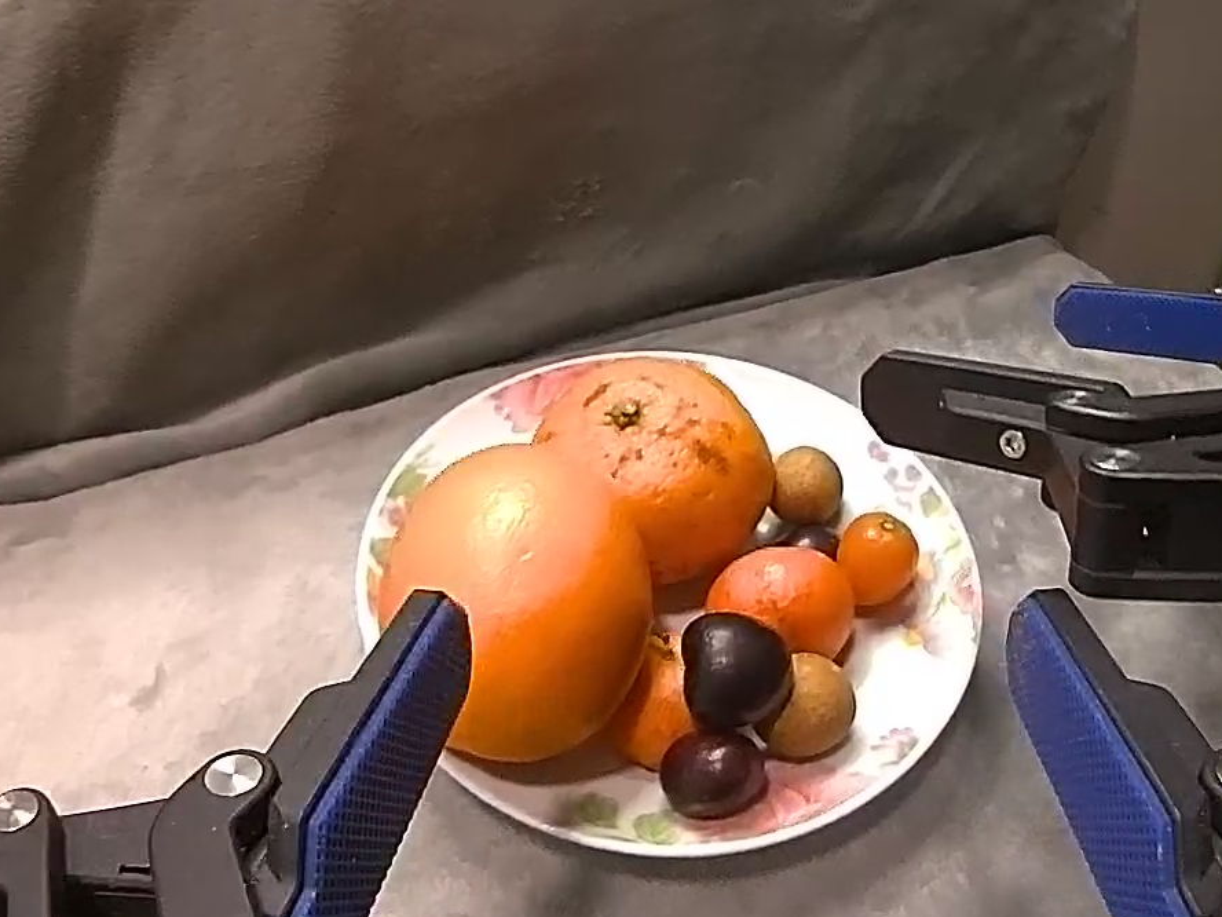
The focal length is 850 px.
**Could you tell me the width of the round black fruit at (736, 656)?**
~1.0 inches

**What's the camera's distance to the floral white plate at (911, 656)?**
~8.8 inches

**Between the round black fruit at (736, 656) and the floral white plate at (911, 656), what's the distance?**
~2.6 inches

